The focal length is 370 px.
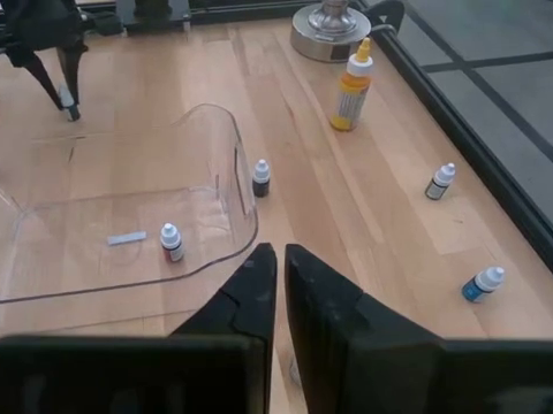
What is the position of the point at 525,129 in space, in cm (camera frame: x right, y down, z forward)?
(124.6, -39.0, 198.7)

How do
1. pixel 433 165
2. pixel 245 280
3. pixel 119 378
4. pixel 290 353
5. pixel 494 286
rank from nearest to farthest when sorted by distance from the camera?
pixel 119 378 < pixel 245 280 < pixel 290 353 < pixel 494 286 < pixel 433 165

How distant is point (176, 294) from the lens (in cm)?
33.2

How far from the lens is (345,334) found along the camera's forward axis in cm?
6.3

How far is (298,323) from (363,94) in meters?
0.413

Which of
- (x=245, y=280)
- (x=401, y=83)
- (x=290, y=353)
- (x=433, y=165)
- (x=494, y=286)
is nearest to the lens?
(x=245, y=280)

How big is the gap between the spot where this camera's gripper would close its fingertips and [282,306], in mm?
237

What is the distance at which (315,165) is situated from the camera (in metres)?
0.452

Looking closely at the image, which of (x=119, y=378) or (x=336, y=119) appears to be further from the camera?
(x=336, y=119)

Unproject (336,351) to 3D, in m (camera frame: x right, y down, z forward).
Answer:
(0.010, 0.025, 0.066)

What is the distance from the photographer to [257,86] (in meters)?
0.544

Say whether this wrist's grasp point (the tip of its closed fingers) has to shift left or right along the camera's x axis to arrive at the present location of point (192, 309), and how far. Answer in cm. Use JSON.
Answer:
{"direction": "left", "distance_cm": 7.5}

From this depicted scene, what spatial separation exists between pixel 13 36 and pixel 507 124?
2.186 m

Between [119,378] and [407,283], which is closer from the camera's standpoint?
[119,378]

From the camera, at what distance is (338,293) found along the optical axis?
0.076m

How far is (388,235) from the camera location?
1.303 feet

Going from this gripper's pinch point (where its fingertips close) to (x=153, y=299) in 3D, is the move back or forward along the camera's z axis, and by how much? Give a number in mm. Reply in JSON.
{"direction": "forward", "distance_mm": 218}

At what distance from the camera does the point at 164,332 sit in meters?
0.312

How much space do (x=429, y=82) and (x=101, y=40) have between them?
0.518m

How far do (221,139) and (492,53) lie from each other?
2.594 meters

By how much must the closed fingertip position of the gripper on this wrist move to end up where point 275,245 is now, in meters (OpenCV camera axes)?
(-0.002, 0.020, 0.267)

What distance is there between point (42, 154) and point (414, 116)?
48.5 centimetres

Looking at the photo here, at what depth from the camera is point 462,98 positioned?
6.968ft

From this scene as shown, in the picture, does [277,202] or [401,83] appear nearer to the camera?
[277,202]

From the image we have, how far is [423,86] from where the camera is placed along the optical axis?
55.0 centimetres

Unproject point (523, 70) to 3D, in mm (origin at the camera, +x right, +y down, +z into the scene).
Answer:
(1456, -809, 2342)

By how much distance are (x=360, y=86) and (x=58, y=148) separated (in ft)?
1.219
